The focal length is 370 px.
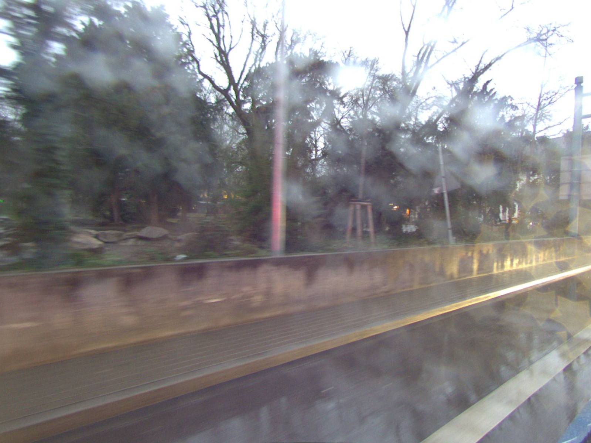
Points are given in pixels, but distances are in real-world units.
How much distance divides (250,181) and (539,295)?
955 cm

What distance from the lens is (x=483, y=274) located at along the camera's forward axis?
344 inches

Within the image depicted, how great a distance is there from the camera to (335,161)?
15678mm

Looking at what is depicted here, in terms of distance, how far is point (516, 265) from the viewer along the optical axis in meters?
10.0

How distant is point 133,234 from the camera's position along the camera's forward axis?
17.0 m

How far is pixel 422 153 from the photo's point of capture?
13.6 m

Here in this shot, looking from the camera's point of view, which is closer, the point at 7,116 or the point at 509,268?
the point at 7,116

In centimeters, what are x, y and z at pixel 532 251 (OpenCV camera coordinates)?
(717, 86, 1083)

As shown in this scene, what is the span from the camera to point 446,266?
775 cm

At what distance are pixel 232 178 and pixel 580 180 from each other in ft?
49.4

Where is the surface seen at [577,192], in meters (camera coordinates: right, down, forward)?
(12.37, -1.24, 15.61)

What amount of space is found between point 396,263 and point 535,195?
19.6 m

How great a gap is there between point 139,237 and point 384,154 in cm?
1145

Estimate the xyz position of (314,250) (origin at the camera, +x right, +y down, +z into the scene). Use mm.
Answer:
(501, 702, 9252)

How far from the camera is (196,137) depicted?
2450cm

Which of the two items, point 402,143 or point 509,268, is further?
point 402,143

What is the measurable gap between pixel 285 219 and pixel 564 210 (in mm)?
18186

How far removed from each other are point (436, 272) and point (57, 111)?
7.20 meters

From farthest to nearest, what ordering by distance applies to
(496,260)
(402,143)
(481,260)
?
(402,143), (496,260), (481,260)

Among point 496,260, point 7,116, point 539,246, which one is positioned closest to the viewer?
point 7,116

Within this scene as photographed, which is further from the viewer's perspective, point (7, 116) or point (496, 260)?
point (496, 260)

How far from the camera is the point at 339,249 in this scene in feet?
31.3

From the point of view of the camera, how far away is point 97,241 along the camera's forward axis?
15435mm
